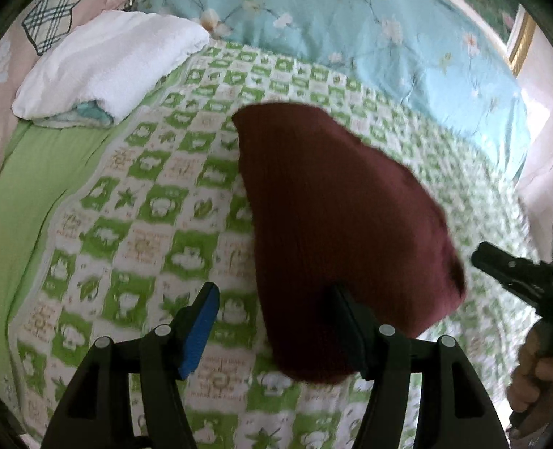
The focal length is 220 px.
Relative to the camera, the spot at (254,280) sits at a depth of 17.0 centimeters.
From the lens, the spot at (424,273) is about 14.3 centimeters away.
From where the picture was taken, the spot at (157,376) is about 4.9 centimeters away.
Measured from the camera, the spot at (355,322) is 8.1 centimeters away.
The image puts the spot at (394,168) at a depth of 23.7 centimeters.
